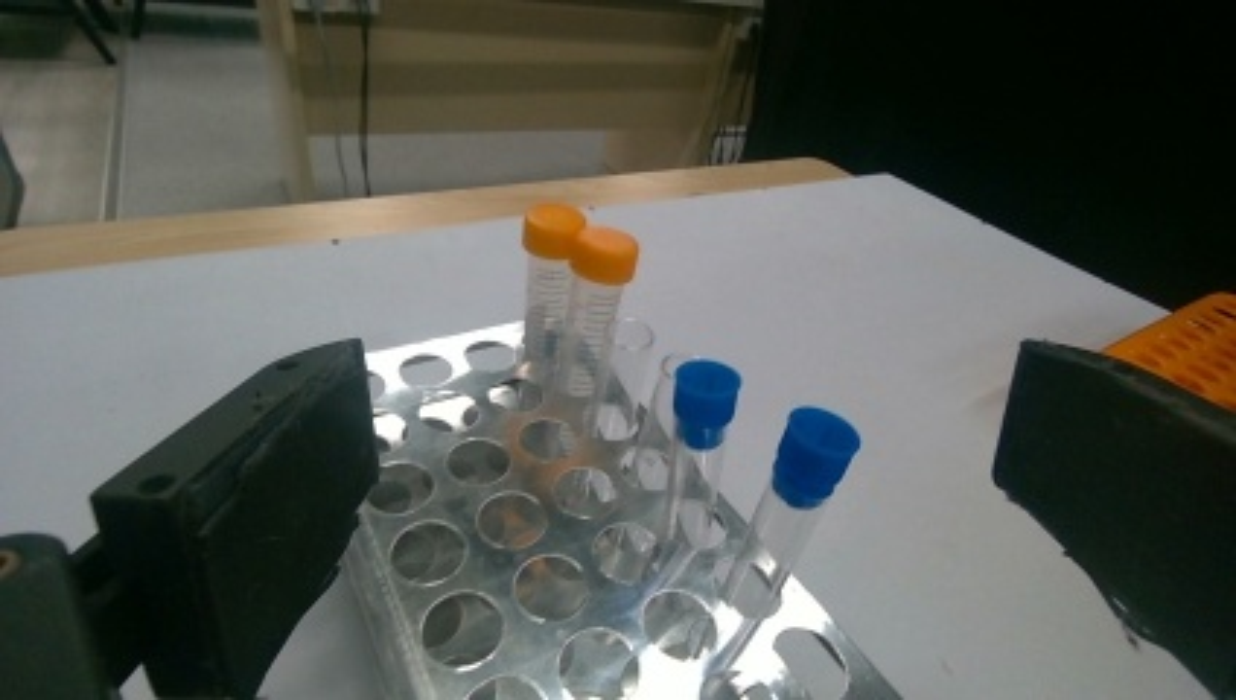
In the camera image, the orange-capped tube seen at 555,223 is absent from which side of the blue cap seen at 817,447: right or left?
right
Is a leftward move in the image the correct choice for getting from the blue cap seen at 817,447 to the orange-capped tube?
yes
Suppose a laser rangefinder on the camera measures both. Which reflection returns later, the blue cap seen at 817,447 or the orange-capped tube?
the orange-capped tube
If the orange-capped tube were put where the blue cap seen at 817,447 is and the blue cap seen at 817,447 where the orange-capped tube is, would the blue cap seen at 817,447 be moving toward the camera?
no
